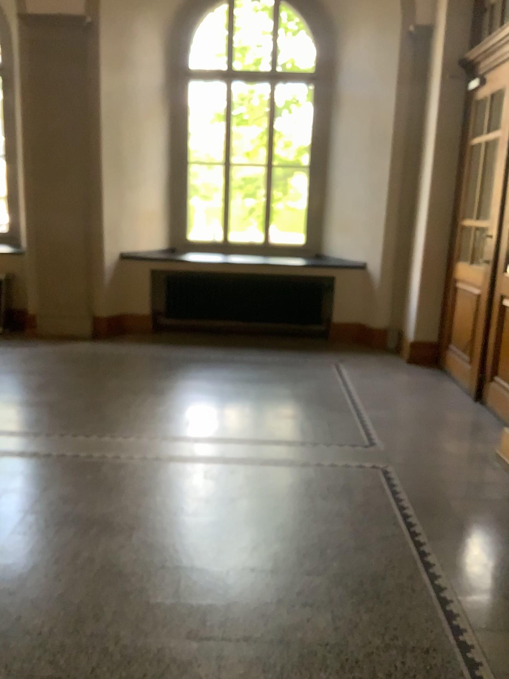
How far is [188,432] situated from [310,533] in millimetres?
1363

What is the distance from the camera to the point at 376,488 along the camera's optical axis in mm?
3125

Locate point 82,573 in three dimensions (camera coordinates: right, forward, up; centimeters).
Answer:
(-69, 231, -97)

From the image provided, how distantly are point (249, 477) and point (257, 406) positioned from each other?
117cm

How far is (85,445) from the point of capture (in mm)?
3549

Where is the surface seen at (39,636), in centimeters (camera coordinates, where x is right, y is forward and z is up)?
(-73, 197, -105)

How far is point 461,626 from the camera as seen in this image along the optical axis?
210 centimetres

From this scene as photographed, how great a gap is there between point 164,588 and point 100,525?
566 mm

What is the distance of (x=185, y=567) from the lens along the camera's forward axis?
93.4 inches

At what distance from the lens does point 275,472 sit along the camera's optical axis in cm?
327

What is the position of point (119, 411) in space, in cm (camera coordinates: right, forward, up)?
(-97, 415, -57)

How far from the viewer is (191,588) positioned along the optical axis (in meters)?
2.24

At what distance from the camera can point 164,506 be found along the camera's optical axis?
286cm

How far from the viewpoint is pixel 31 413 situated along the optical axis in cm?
406

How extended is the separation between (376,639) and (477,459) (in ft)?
6.05

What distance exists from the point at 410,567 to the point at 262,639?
2.50 ft

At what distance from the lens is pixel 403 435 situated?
3885 millimetres
